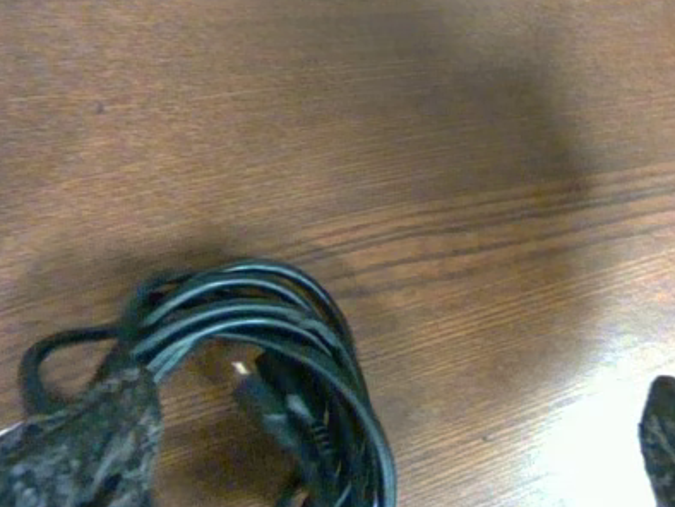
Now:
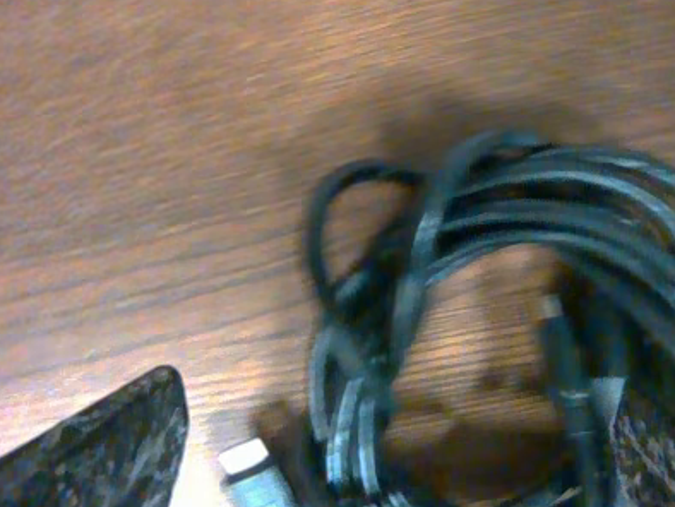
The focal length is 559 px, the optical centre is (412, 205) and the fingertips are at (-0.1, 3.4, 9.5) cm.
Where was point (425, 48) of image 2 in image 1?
[94, 204]
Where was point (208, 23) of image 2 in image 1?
out of view
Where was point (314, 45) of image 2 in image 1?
[2, 204]
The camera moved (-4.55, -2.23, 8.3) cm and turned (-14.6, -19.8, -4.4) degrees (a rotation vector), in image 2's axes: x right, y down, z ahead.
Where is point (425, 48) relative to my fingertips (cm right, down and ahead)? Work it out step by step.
In image 1: (94, 204)
Lens distortion: small
With the camera's turn undone = (94, 204) rotated by (14.6, 19.8, 4.4) degrees = (315, 50)
Shift in x = 315 - 425 = -110 px
Pixels from centre = 315 - 412 = -97 px
Depth = (focal length * move right - pixels from centre * move ahead) / shift = (559 * (-4.55) - (-97) * 8.3) / (-110) = (-2543.45 - (-805.1)) / (-110) = -1738.35 / (-110) = 15.8 cm
Right of the camera = (x - centre x) * depth / focal length = (425 - 412) * 15.8 / 559 = 0.4 cm
Down from the camera = (y - centre y) * depth / focal length = (48 - 205) * 15.8 / 559 = -4.4 cm
Offset = (right, down, depth) - fingertips = (0.4, -4.4, 15.8) - (-0.1, 3.4, 9.5) = (0.5, -7.8, 6.3) cm
Is that point where the fingertips would close? no
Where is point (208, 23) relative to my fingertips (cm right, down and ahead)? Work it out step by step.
In image 1: out of view, so can't triangulate
Estimated depth ~ 15.1 cm
Right of the camera = (x - centre x) * depth / focal length = (208 - 412) * 15.1 / 559 = -5.5 cm
Down from the camera = (y - centre y) * depth / focal length = (23 - 205) * 15.1 / 559 = -4.9 cm
Offset = (right, down, depth) - fingertips = (-5.5, -4.9, 15.1) - (-0.1, 3.4, 9.5) = (-5.4, -8.3, 5.6) cm
Is that point where the fingertips would close? no
